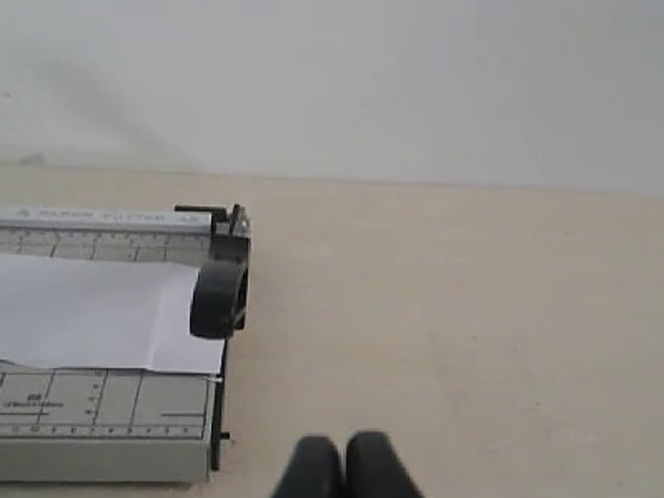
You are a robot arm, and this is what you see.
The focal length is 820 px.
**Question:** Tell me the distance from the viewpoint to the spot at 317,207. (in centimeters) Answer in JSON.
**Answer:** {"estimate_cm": 72.5}

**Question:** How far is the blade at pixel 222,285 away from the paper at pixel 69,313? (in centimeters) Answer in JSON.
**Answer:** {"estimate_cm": 22.9}

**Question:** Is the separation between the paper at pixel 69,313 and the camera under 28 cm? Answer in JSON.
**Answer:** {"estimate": false}

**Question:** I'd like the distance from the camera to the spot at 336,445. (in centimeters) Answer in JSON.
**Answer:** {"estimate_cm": 47.5}

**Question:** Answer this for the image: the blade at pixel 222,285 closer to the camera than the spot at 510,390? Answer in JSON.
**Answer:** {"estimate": true}

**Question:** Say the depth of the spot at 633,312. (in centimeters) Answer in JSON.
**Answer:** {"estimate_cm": 63.0}

